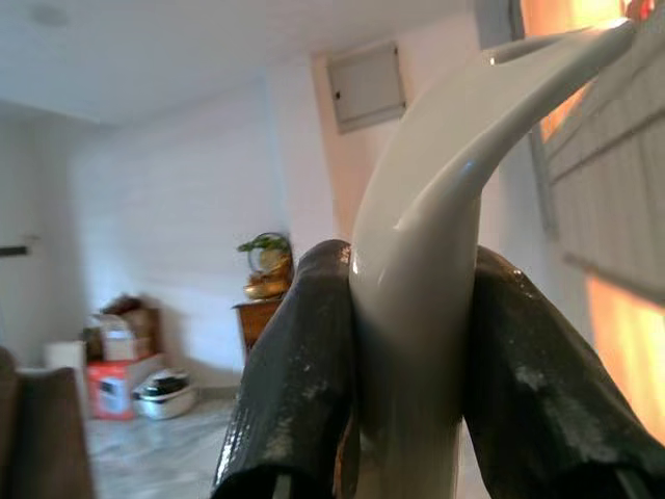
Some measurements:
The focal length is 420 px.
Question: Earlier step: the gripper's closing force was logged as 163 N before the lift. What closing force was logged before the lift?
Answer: 163 N

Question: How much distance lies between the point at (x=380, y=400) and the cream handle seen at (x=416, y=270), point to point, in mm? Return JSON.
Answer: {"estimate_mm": 26}

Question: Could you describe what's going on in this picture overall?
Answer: A dark two-fingered gripper is holding a smooth, glossy, curved object up close to the camera. Behind it is a room with pale walls and a shiny floor, with some boxes and other items gathered near the far wall. Warm orange light glows along the right side.

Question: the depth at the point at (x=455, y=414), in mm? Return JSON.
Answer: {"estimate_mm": 74}

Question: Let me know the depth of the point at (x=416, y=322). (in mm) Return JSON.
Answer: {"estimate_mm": 66}

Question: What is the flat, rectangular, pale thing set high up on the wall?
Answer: It looks like a small wall panel or cabinet door.

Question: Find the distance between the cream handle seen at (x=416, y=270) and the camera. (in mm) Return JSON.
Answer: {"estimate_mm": 63}

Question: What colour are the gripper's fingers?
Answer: The gripper's fingers are black or very dark grey.

